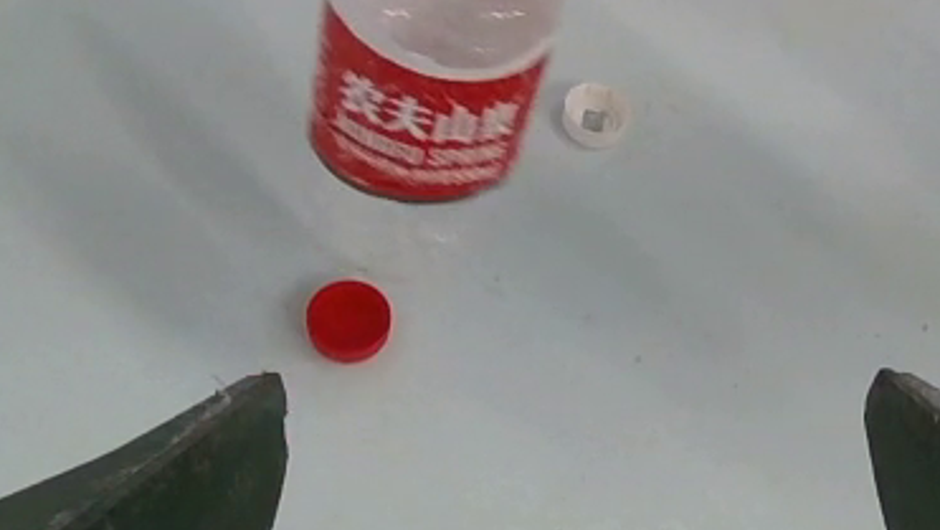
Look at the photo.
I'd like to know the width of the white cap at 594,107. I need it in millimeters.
~32 millimeters
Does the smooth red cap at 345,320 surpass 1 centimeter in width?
Yes
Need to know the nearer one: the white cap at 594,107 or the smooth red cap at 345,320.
The smooth red cap
